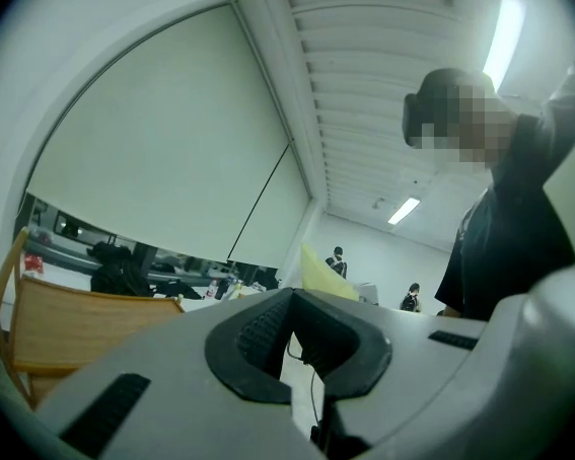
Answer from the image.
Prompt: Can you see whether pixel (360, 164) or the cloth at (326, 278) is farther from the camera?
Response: Pixel (360, 164).

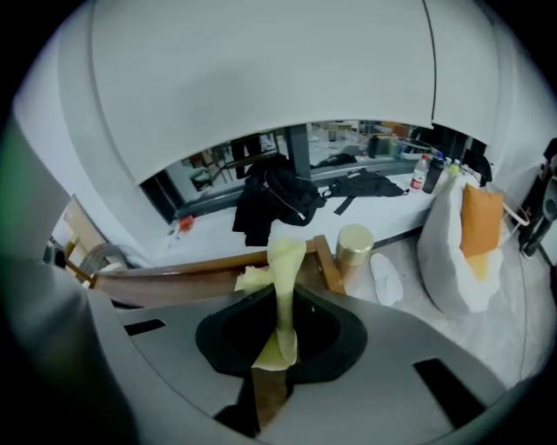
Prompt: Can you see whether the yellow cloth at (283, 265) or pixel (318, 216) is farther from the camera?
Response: Pixel (318, 216).

